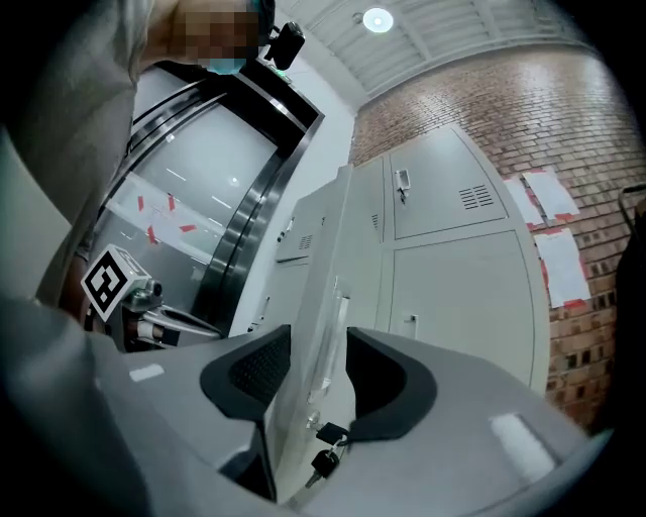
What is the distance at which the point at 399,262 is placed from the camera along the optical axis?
32.1 centimetres

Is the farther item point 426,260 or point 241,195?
point 241,195

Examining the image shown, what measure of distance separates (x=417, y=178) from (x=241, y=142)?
1285 mm

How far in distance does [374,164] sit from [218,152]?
105.7cm

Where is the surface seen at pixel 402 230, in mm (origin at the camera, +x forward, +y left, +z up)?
(349, -201, 53)

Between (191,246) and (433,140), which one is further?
(191,246)

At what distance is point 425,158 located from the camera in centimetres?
37.7

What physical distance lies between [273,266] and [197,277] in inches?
17.15

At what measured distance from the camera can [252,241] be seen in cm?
74.9

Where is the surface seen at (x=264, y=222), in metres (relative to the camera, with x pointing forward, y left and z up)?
(0.823, 0.317, 0.166)

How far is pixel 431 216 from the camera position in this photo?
0.993 ft

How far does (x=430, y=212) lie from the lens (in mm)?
309

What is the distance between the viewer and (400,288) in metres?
0.293

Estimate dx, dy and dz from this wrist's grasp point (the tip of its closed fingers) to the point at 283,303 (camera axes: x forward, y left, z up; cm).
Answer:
(48.5, 14.8, -15.7)

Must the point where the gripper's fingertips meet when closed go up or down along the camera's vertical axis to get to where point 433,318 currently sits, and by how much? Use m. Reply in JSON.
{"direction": "down", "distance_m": 0.064}

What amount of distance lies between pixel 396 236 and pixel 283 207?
76.6 cm

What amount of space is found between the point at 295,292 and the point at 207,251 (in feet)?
1.983

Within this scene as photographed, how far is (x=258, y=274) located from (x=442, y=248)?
75.1 centimetres

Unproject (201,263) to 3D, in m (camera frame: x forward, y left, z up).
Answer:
(0.722, 0.670, -0.062)

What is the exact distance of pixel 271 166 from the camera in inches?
44.23

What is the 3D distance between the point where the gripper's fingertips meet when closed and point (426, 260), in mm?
281

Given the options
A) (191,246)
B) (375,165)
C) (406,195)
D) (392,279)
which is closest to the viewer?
(392,279)

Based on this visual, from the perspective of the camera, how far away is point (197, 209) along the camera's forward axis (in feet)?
2.427

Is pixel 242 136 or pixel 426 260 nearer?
pixel 426 260

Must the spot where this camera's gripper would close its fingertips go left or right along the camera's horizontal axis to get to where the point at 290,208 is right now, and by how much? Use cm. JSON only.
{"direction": "left", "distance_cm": 19.8}

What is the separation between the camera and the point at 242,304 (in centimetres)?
65.2

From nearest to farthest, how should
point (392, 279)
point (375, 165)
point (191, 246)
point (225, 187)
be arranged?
point (392, 279) → point (375, 165) → point (191, 246) → point (225, 187)
